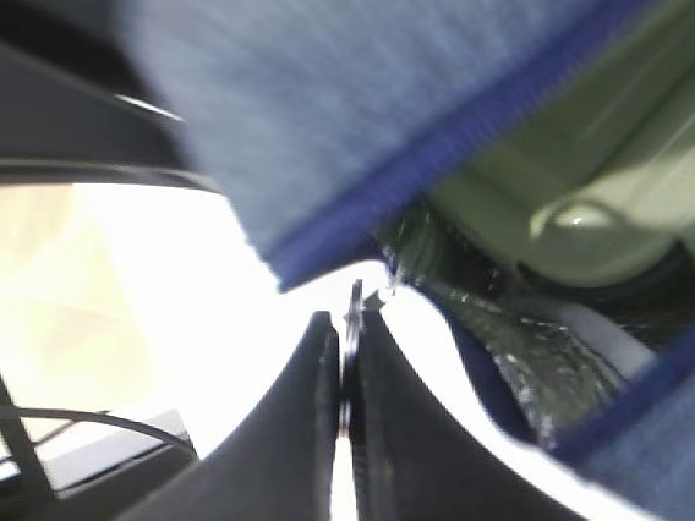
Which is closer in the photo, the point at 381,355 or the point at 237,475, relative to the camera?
the point at 237,475

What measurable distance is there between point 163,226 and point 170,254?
0.060 ft

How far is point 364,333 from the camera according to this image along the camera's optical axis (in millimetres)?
105

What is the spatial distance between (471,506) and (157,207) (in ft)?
1.03

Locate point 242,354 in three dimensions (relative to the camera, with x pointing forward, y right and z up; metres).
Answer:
(0.302, -0.052, -0.046)

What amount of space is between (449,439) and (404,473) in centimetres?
1.0

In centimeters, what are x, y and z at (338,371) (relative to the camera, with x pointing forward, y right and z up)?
(9.7, -0.1, -1.8)

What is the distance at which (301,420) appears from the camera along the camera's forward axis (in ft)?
0.26

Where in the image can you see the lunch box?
[591, 188]

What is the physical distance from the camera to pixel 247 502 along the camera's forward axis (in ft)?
0.21

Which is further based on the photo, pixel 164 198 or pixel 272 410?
pixel 164 198

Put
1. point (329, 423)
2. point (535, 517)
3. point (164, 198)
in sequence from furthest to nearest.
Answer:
point (164, 198), point (329, 423), point (535, 517)

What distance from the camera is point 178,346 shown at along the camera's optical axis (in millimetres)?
321

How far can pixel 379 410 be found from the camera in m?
0.08

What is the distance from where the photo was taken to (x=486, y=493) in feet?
0.21

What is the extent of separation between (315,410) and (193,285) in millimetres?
253

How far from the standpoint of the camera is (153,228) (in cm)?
34.4

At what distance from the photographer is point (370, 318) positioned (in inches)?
4.46
